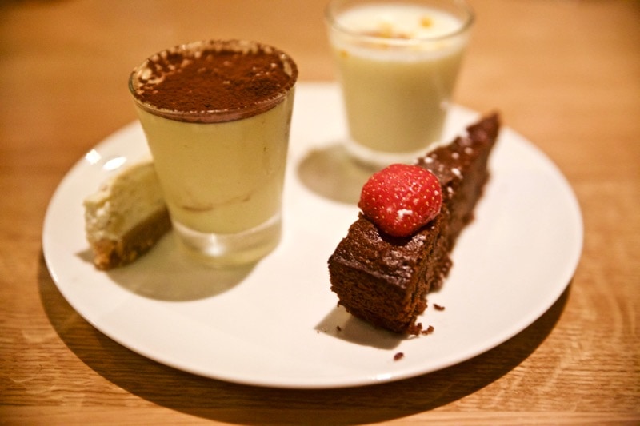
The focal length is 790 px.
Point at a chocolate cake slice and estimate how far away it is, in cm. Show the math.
Location: (420, 255)
Edge pixels: (358, 316), (498, 117)
Size in pixels = sqrt((498 - 358)**2 + (316 - 117)**2) = 243 px
Real size ~ 8.3 cm
Depth = focal length * real size / size in pixels = 790 * 8.3 / 243 = 27.0 cm
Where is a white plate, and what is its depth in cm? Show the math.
Location: (295, 275)
Edge pixels: (59, 287), (579, 251)
Size in pixels = sqrt((579 - 59)**2 + (287 - 251)**2) = 521 px
Real size ~ 19.1 cm
Depth = focal length * real size / size in pixels = 790 * 19.1 / 521 = 29.0 cm
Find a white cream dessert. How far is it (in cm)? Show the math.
Location: (126, 216)
Edge pixels: (101, 268), (151, 162)
Size in pixels = sqrt((151 - 101)**2 + (268 - 162)**2) = 117 px
Real size ~ 4.5 cm
Depth = focal length * real size / size in pixels = 790 * 4.5 / 117 = 30.4 cm
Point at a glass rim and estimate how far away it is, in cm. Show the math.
Location: (226, 111)
Edge pixels: (130, 90), (296, 76)
Size in pixels = sqrt((296 - 130)**2 + (90 - 76)**2) = 167 px
Real size ~ 5.8 cm
Depth = focal length * real size / size in pixels = 790 * 5.8 / 167 = 27.4 cm
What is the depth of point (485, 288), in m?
0.29
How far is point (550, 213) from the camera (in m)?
0.32
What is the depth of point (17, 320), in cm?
28.3
